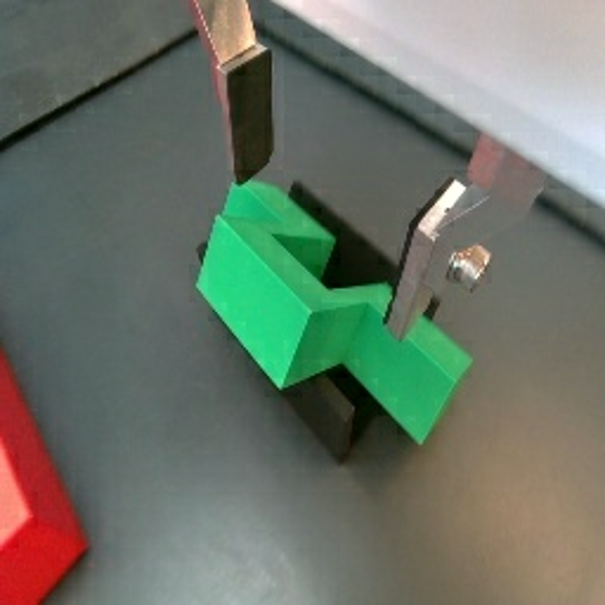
Question: What is the distance between the camera and the surface at (72, 192)? Measure in centimetres. No need to be exact.
Answer: 33cm

Question: Give me the depth of the surface at (133, 563). Measure in centimetres. No need to be exact.
Answer: 19cm

Question: Is the surface at (554, 74) further away from the camera than the surface at (237, 525)? Return a boolean.
Answer: False

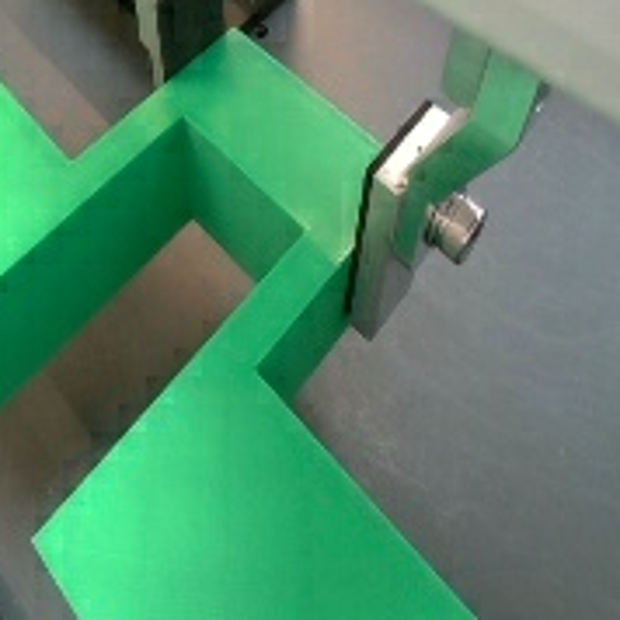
Question: What is the distance between the camera and the surface at (249, 301)? Measure in centimetres. No need to be exact.
Answer: 13cm

Question: Give me the depth of the surface at (492, 221). Measure in centimetres. No need to be exact.
Answer: 23cm

Question: Is the surface at (475, 19) further away from the camera than the surface at (471, 478)? Return a boolean.
Answer: False

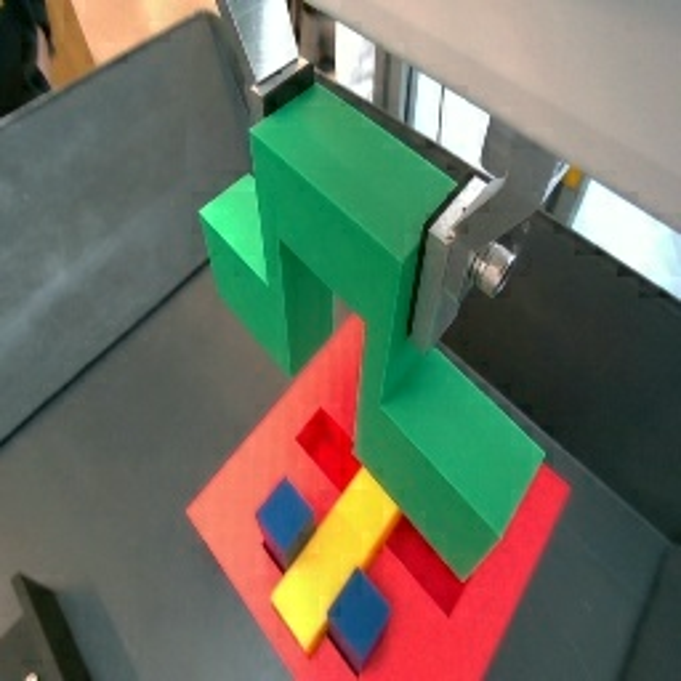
Question: What is the distance between the camera and the surface at (634, 647)? Measure in centimetres. No need to be exact.
Answer: 34cm

Question: Give me the depth of the surface at (429, 650). Measure in centimetres. No need to be exact.
Answer: 30cm

Question: Is the surface at (174, 541) further away from the camera than the surface at (642, 325)? Return a boolean.
Answer: True

